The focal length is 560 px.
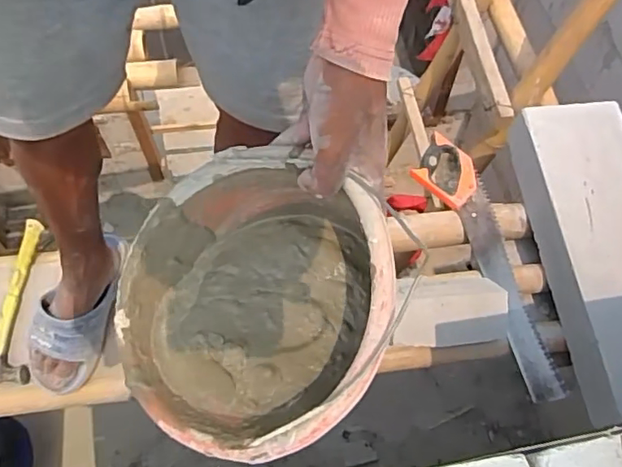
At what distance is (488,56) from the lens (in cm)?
129.0

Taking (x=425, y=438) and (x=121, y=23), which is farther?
(x=425, y=438)

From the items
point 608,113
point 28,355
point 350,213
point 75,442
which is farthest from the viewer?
point 75,442

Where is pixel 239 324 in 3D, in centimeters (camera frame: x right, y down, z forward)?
(-6.5, 8.3, 50.7)

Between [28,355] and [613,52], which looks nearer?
[28,355]

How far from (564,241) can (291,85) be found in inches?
23.66

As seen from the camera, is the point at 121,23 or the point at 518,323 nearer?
the point at 121,23

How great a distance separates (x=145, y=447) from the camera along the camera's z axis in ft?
7.71

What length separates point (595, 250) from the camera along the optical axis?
918 mm

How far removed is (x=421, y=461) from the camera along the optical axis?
2092 mm

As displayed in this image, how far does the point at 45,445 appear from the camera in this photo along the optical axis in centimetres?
234.5

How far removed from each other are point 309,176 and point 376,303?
0.361 ft

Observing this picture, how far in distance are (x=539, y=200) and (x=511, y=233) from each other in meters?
0.09

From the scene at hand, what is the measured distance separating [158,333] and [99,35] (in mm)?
269

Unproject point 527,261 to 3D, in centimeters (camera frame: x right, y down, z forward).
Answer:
(41.5, 5.4, 104.8)

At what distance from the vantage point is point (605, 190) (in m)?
0.96

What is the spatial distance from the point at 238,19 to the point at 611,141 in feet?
2.63

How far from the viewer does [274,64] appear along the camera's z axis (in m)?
0.53

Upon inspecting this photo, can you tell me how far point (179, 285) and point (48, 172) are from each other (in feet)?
0.89

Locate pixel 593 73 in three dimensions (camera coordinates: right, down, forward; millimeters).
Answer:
(909, -512, 1772)

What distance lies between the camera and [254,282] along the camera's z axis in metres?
0.52

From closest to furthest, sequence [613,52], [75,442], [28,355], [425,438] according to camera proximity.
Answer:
[28,355] → [613,52] → [425,438] → [75,442]

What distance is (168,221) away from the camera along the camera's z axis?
1.623 ft
